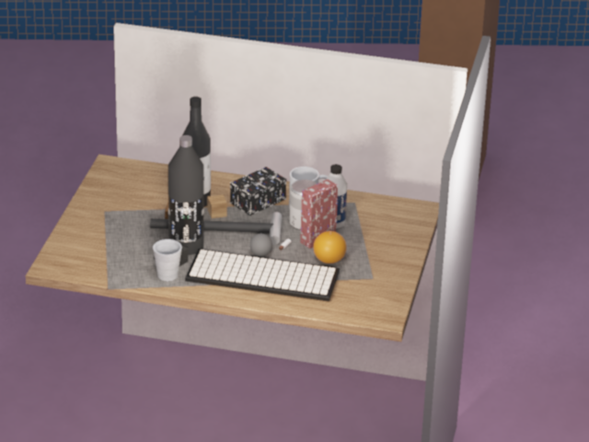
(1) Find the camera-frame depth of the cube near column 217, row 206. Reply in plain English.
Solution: It's 5.13 m away.
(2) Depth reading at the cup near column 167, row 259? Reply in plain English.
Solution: I'd estimate 4.86 m.
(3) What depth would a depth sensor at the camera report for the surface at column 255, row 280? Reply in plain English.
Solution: About 4.89 m.
